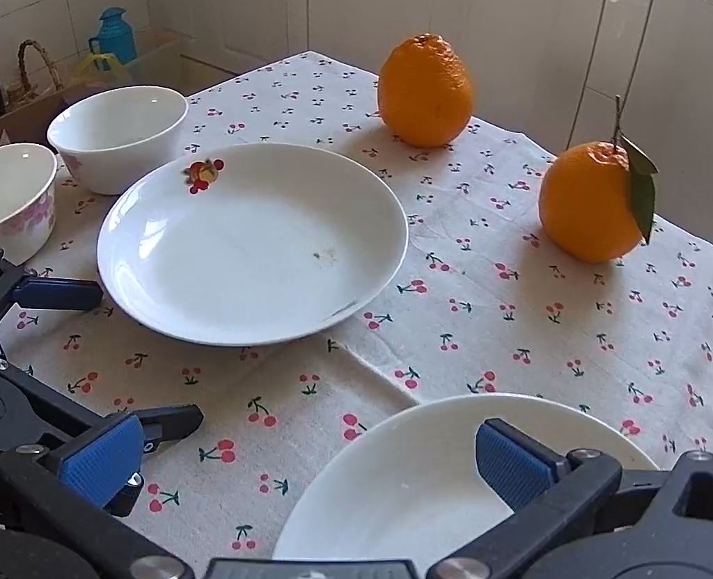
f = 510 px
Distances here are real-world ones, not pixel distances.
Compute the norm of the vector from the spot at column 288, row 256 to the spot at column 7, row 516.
259 mm.
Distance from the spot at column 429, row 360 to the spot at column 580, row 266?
142 mm.
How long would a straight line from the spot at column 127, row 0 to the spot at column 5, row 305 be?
1849 mm.
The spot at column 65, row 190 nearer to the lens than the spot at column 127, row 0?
Yes.
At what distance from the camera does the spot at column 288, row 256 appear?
322 mm.
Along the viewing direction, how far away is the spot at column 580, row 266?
338 mm.
